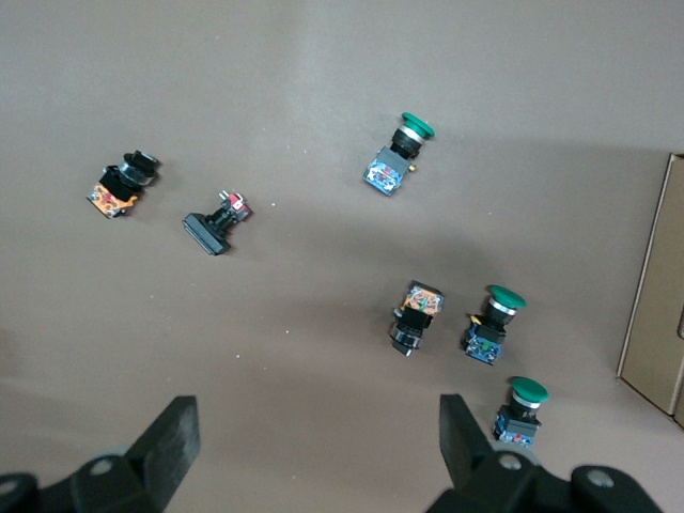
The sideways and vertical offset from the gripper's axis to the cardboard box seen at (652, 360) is 31.4 cm right and 6.8 cm down.
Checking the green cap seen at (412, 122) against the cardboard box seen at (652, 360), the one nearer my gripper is the green cap.
